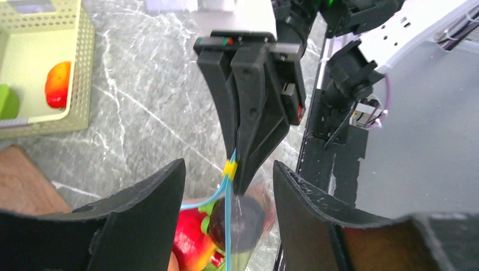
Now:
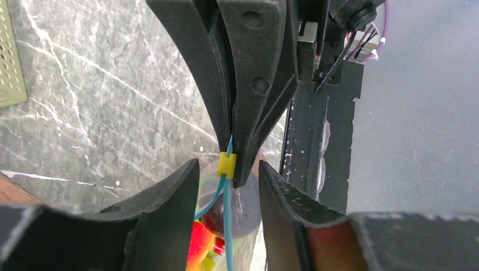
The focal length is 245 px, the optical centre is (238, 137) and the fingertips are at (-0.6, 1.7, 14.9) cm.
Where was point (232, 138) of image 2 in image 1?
[235, 151]
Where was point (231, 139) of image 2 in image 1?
[235, 151]
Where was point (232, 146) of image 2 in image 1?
[235, 156]
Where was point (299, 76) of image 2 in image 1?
[289, 120]
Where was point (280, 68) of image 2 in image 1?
[273, 111]
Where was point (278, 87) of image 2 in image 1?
[271, 123]
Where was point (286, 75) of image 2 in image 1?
[278, 117]
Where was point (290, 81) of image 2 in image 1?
[280, 121]
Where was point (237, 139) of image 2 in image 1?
[239, 152]
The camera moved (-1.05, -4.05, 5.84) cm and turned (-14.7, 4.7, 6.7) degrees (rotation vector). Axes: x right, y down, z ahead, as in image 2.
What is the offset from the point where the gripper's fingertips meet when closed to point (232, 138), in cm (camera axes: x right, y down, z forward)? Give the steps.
Match in image 1: (235, 151)
Lens distortion: small
Without the rotation = (235, 151) rotated by (14.7, -4.7, -6.7) degrees = (212, 89)
Shift in y = 89 - 138 = -49 px
Pixels from centre = 89 - 137 = -48 px
Depth = (focal length * move down - pixels from centre * move ahead) / shift = (245 * (-4.05) - (-48) * 5.84) / (-49) = (-992.25 - (-280.32)) / (-49) = -711.93 / (-49) = 14.5 cm
Right of the camera = (x - centre x) * depth / focal length = (232 - 238) * 14.5 / 245 = -0.4 cm
Down from the camera = (y - centre y) * depth / focal length = (138 - 137) * 14.5 / 245 = 0.1 cm
Offset = (right, down, depth) - fingertips = (-0.4, 0.1, 14.5) - (-0.6, 1.7, 14.9) = (0.2, -1.6, -0.4) cm
Between the fingers? maybe
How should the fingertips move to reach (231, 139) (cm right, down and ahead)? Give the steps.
Match in image 1: (235, 151)
Lens distortion: small
Without the rotation = (235, 151) rotated by (14.7, -4.7, -6.7) degrees = (212, 89)
Shift in y = 89 - 139 = -50 px
Pixels from centre = 89 - 137 = -48 px
Depth = (focal length * move down - pixels from centre * move ahead) / shift = (245 * (-4.05) - (-48) * 5.84) / (-50) = (-992.25 - (-280.32)) / (-50) = -711.93 / (-50) = 14.2 cm
Right of the camera = (x - centre x) * depth / focal length = (231 - 238) * 14.2 / 245 = -0.4 cm
Down from the camera = (y - centre y) * depth / focal length = (139 - 137) * 14.2 / 245 = 0.1 cm
Offset = (right, down, depth) - fingertips = (-0.4, 0.1, 14.2) - (-0.6, 1.7, 14.9) = (0.2, -1.6, -0.7) cm
Between the fingers? maybe
